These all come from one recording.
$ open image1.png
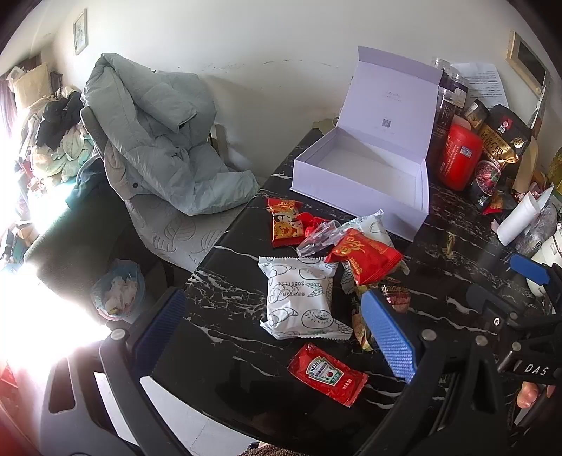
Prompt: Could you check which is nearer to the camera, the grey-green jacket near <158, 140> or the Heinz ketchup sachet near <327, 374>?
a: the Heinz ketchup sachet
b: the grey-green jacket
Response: a: the Heinz ketchup sachet

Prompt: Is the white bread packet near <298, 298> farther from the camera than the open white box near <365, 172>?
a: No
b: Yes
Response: a: No

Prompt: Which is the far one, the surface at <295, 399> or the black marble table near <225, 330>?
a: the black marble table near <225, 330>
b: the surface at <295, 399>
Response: a: the black marble table near <225, 330>

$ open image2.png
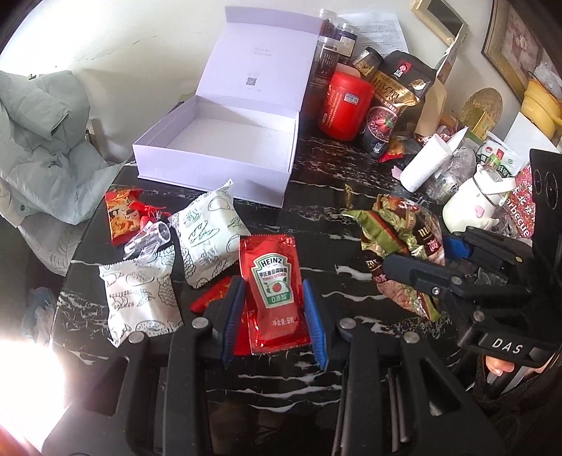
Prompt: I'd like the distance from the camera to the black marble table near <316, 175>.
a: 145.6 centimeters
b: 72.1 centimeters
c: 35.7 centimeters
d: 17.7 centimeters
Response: c: 35.7 centimeters

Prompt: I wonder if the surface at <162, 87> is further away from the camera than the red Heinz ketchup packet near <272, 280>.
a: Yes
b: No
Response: a: Yes

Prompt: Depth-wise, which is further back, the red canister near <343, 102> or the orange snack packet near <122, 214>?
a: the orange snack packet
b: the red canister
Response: b: the red canister

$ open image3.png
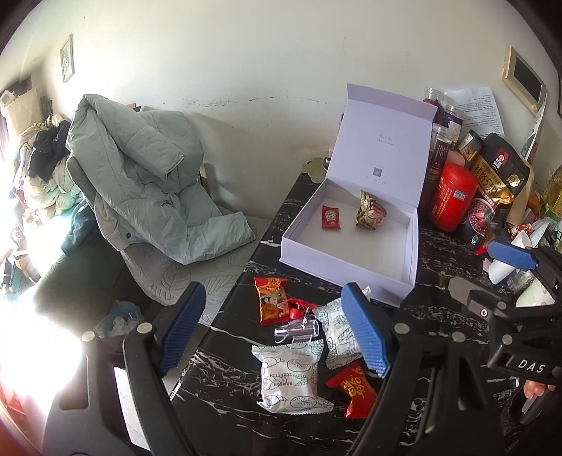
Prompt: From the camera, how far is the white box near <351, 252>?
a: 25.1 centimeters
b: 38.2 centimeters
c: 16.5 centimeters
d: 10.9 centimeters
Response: b: 38.2 centimeters

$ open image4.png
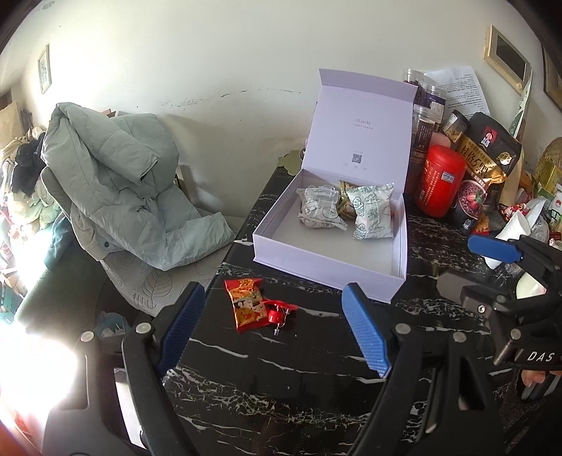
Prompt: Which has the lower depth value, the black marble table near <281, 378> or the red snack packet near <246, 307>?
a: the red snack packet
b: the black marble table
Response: b: the black marble table

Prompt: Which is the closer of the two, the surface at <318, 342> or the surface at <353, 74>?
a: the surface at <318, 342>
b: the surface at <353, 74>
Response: a: the surface at <318, 342>

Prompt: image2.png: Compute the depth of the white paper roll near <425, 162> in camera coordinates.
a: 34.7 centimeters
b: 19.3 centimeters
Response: a: 34.7 centimeters

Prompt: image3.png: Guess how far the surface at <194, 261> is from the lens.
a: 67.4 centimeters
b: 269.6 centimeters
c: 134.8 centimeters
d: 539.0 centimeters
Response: a: 67.4 centimeters

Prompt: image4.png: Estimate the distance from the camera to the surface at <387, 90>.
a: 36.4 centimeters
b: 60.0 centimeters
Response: a: 36.4 centimeters

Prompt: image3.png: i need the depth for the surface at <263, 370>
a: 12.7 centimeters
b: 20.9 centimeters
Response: b: 20.9 centimeters

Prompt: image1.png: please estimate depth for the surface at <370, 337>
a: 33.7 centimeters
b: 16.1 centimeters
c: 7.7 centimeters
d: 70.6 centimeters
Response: b: 16.1 centimeters

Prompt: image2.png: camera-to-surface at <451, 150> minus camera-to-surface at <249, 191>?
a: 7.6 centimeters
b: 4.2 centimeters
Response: b: 4.2 centimeters

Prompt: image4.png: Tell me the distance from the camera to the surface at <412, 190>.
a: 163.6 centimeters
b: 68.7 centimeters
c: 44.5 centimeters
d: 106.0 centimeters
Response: c: 44.5 centimeters

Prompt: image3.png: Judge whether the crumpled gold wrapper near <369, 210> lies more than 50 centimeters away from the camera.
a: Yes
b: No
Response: b: No

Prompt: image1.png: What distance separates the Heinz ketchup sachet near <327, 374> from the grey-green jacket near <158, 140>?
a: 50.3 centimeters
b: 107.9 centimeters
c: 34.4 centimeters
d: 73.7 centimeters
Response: d: 73.7 centimeters

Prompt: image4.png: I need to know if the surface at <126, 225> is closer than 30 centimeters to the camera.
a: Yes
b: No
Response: b: No

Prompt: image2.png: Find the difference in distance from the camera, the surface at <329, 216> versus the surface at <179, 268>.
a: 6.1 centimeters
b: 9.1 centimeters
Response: b: 9.1 centimeters

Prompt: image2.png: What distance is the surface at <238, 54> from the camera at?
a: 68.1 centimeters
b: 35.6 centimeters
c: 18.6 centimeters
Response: b: 35.6 centimeters

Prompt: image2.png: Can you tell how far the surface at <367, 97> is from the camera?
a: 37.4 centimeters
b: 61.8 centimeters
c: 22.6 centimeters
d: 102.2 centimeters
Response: a: 37.4 centimeters

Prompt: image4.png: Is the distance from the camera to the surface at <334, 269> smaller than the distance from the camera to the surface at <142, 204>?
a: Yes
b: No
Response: a: Yes

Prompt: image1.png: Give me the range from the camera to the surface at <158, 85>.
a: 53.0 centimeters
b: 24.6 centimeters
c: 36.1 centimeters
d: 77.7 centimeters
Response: a: 53.0 centimeters

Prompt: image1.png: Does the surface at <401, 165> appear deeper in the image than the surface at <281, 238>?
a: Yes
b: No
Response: a: Yes

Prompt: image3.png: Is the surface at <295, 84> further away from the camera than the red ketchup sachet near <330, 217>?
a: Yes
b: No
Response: a: Yes

